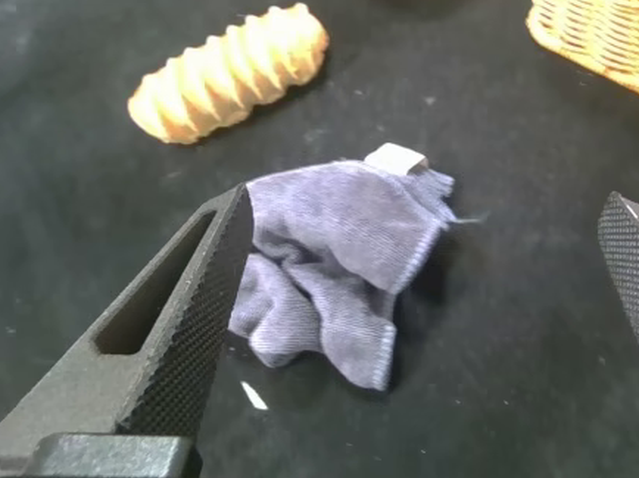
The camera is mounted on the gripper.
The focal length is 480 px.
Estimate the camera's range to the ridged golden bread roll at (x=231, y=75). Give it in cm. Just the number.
32.2
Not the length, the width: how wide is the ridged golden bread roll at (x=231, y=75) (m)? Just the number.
0.062
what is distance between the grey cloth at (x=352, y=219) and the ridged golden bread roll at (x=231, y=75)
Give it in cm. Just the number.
16.2
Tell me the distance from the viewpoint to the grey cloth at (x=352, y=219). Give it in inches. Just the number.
9.0
